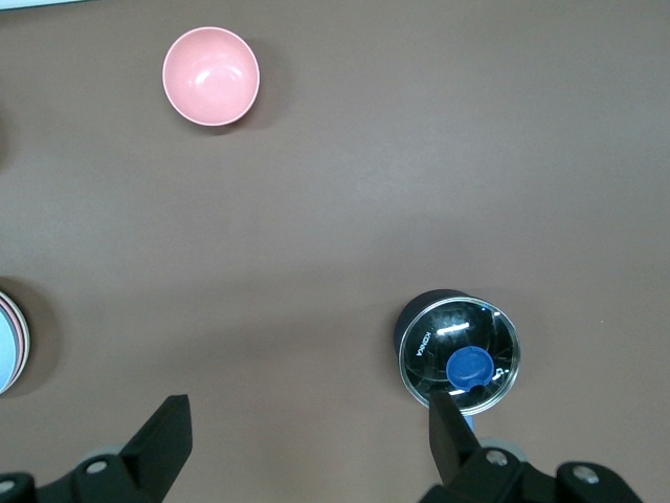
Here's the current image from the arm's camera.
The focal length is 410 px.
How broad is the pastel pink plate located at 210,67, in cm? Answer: 13.7
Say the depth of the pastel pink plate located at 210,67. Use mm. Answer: 607
